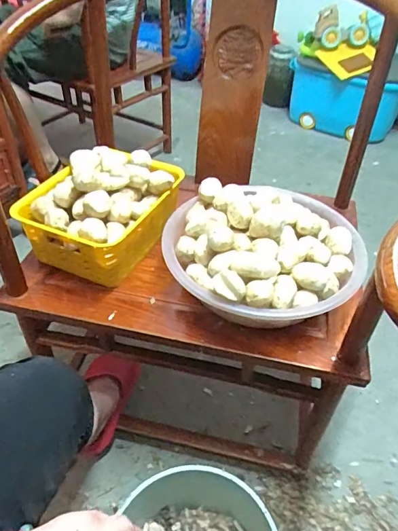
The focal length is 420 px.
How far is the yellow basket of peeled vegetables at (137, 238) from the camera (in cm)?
71.9
